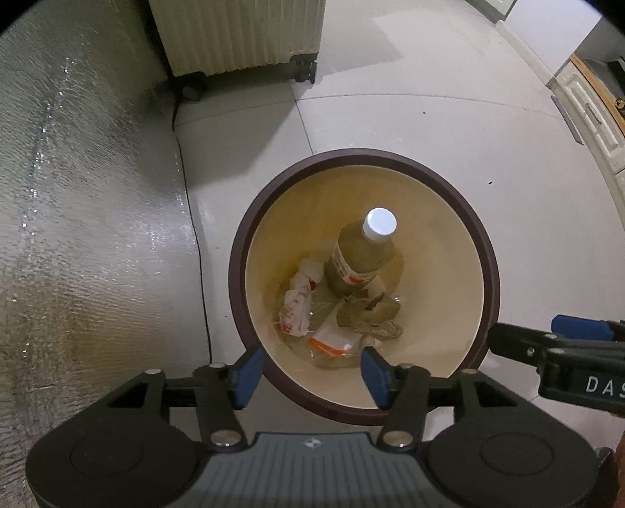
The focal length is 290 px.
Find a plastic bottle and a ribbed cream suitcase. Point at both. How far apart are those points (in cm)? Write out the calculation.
Plastic bottle: at (363, 249), depth: about 31.0 cm
Ribbed cream suitcase: at (218, 45), depth: about 42.8 cm
Offset in the image plane: about 52.3 cm
Depth offset = 42.8 - 31.0 = 11.8 cm
Straight-line distance = sqrt(offset in the image plane^2 + depth offset^2) = sqrt(52.3^2 + 11.8^2) = 53.6 cm
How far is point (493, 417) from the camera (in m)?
0.060
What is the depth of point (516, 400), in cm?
6.9
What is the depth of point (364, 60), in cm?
62.8
